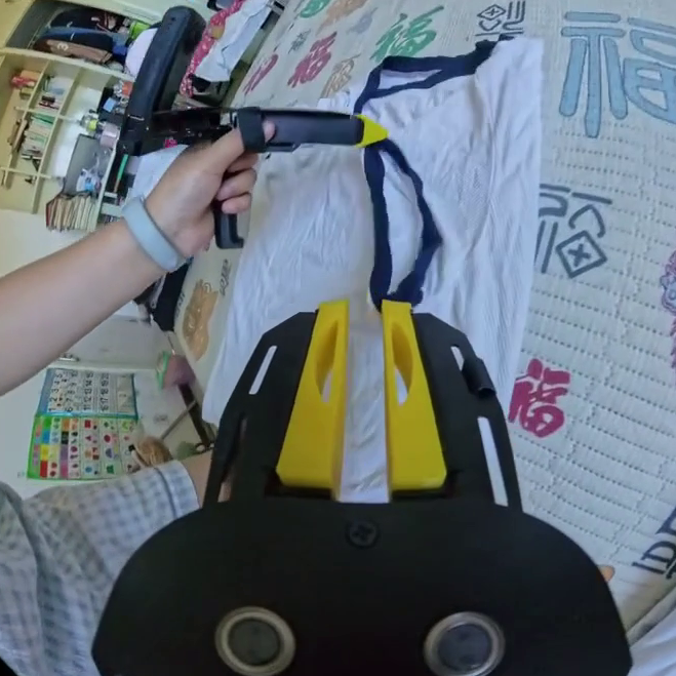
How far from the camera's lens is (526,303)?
0.493 ft

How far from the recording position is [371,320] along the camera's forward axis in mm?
237

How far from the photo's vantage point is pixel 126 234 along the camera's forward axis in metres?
0.180

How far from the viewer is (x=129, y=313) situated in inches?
95.82

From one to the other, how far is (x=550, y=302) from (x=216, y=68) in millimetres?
1375

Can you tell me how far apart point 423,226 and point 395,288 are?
0.053 metres

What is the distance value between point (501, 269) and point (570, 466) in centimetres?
13.1

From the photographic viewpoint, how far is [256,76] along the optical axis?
521 millimetres

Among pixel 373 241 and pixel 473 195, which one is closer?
pixel 473 195

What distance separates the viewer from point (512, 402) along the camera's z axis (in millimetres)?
156

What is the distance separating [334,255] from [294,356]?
19.8cm

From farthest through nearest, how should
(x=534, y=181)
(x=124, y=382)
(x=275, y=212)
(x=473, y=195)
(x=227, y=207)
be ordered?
(x=124, y=382) → (x=275, y=212) → (x=227, y=207) → (x=473, y=195) → (x=534, y=181)

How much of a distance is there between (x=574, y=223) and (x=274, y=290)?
31.3 cm

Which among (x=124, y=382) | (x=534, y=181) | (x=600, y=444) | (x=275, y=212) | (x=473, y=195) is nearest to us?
(x=600, y=444)

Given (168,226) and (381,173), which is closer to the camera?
(168,226)

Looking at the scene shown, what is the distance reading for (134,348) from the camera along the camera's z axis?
2.102 m

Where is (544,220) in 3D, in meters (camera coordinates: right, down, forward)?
(0.126, -0.071, 0.139)

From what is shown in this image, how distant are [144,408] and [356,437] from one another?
188.5 centimetres

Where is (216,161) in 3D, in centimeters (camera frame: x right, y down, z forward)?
(-8.9, -12.1, 17.2)

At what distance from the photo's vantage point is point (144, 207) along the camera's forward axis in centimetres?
17.9

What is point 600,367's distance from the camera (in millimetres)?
118

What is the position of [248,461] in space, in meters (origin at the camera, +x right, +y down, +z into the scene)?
(-0.022, 0.030, 0.066)

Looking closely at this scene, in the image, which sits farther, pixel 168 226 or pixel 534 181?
pixel 168 226
